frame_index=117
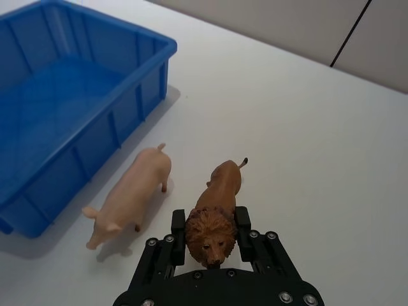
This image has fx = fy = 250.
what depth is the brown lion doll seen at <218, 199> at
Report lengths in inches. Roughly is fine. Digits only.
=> 7
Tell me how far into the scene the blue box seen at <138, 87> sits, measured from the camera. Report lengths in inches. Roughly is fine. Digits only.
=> 10
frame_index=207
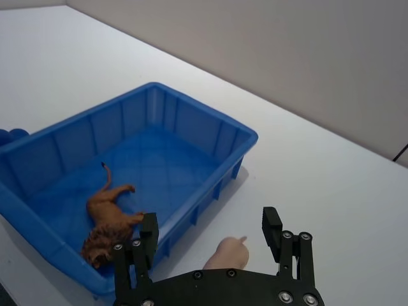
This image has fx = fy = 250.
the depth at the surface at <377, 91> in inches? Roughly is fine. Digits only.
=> 17
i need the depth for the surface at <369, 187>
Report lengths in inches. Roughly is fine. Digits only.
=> 15
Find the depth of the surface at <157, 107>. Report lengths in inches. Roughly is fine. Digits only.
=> 15
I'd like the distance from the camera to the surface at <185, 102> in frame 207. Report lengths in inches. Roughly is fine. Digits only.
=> 14
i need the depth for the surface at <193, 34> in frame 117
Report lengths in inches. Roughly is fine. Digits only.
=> 18
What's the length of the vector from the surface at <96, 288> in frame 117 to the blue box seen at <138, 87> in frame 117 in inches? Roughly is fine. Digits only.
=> 7
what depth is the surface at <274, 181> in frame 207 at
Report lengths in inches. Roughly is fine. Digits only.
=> 14
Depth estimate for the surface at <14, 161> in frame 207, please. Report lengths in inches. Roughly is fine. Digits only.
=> 9
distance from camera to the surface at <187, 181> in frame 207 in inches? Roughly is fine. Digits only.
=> 13
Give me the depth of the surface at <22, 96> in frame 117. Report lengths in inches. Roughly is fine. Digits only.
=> 11
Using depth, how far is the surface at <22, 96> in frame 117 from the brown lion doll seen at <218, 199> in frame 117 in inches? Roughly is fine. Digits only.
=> 11
